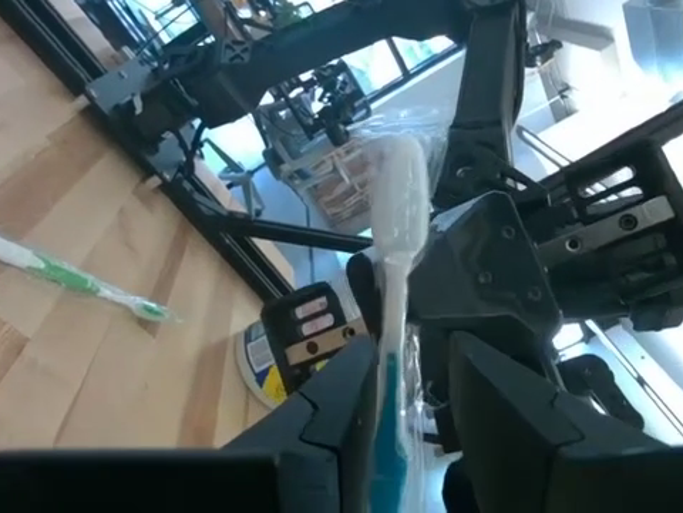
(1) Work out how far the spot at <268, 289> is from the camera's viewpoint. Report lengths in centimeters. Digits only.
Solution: 67.1
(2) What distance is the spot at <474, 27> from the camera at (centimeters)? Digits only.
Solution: 36.8
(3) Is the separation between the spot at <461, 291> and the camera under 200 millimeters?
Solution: Yes.
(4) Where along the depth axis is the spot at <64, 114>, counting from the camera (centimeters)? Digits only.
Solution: 47.6
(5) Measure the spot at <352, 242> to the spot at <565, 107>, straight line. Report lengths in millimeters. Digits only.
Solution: 4309
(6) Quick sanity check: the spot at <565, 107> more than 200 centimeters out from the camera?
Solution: Yes.
